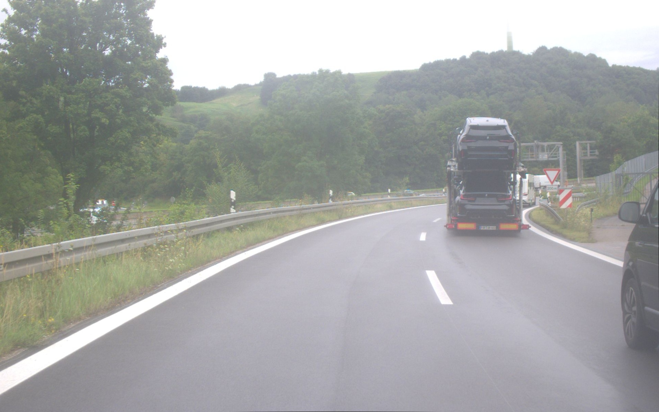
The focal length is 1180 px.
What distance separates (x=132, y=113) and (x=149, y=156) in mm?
1476

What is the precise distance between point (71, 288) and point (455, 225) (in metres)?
23.6

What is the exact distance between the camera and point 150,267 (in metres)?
17.3

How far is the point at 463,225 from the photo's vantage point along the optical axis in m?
35.4

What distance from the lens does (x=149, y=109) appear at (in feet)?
120

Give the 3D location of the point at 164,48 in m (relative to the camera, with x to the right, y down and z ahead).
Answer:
(-5.20, -4.86, 37.64)

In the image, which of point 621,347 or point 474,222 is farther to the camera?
point 474,222

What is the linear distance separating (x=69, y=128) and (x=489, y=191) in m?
12.8

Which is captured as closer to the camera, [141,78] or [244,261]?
[244,261]

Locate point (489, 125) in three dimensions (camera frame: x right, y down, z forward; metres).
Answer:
(4.85, -2.26, 35.09)

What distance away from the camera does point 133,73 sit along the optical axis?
36.6 m

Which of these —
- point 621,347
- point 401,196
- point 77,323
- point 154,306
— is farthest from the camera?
point 401,196

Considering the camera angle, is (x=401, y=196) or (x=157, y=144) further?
(x=401, y=196)

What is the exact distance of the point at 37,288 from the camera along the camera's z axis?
13.1 metres

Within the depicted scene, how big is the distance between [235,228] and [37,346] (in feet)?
64.6

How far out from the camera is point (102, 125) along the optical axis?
126ft

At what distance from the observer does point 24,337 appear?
10.8 m

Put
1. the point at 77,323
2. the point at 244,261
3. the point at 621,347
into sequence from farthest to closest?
the point at 244,261
the point at 77,323
the point at 621,347

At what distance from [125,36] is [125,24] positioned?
0.45m

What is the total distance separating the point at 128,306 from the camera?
14.8 m

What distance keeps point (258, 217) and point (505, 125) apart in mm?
8137

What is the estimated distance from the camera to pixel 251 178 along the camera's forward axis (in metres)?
32.7

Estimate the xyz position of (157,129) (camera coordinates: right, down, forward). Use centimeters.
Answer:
(-531, -225, 3681)
